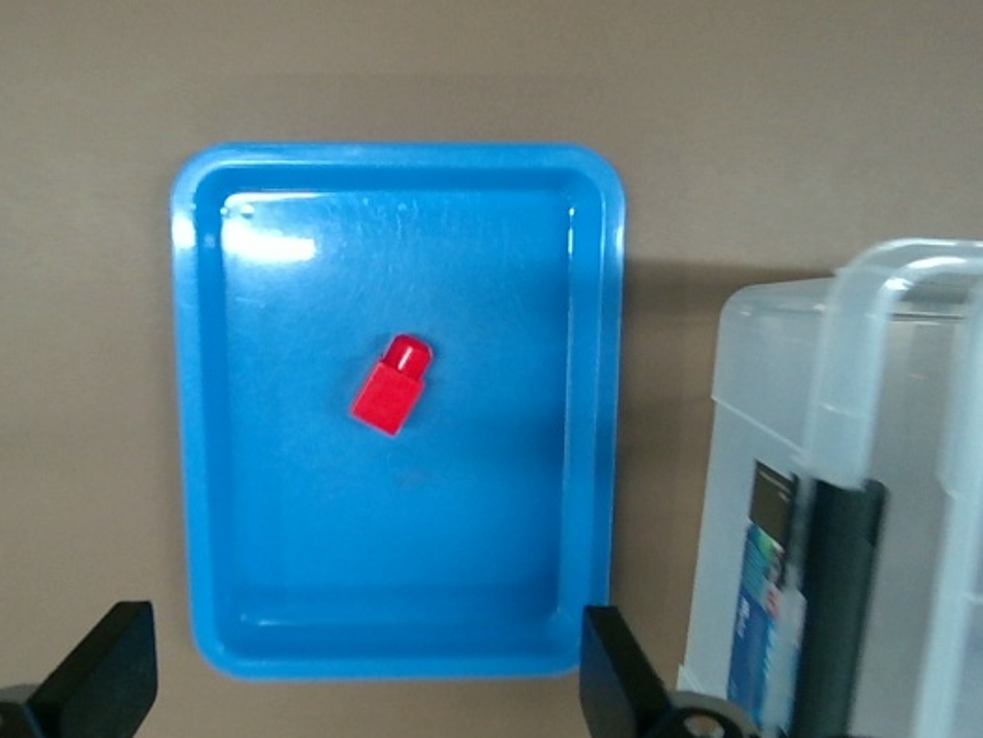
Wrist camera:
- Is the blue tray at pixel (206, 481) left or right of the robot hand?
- Going by the photo, left.
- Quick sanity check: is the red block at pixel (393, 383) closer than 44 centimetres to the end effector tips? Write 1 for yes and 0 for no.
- 1
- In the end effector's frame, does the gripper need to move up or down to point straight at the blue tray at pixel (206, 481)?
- Shift down.
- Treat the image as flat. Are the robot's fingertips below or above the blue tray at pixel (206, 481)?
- In the image, the robot's fingertips are below the blue tray at pixel (206, 481).
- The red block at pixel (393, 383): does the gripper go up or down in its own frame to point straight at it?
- The gripper should go up.
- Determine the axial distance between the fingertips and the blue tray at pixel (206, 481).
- 0.284 metres ahead.
